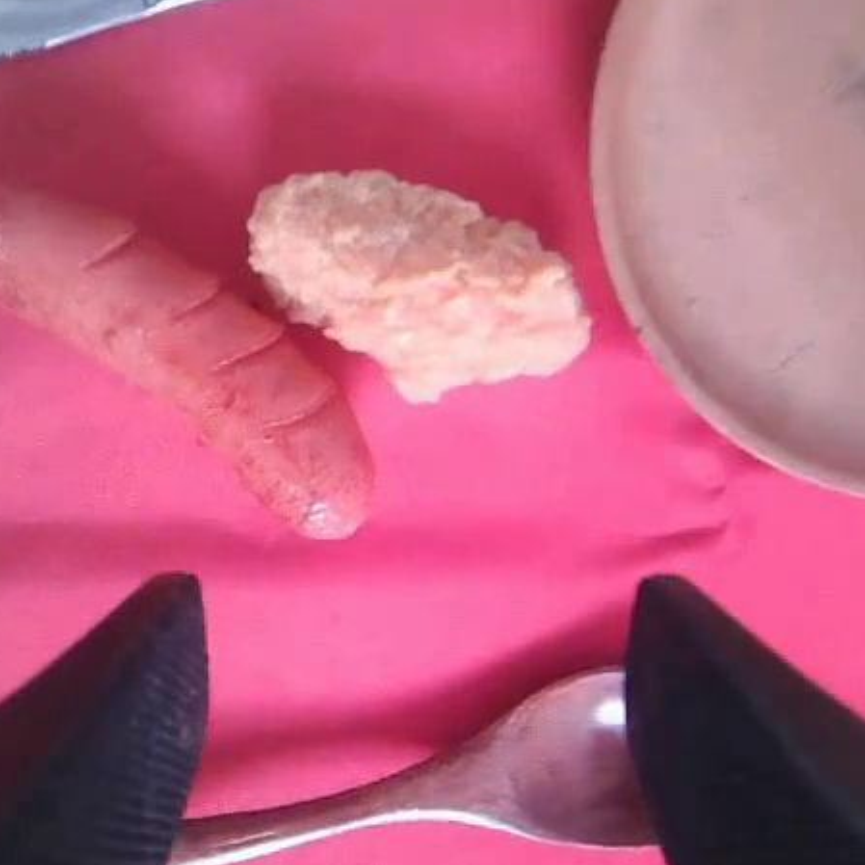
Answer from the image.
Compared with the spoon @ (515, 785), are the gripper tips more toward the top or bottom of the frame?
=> The gripper tips are nearer the top of the frame than the spoon @ (515, 785).
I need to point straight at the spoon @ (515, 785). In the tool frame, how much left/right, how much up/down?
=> Move 22 millimetres right and 84 millimetres down.
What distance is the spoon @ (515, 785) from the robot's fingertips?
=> My estimate: 108 millimetres.
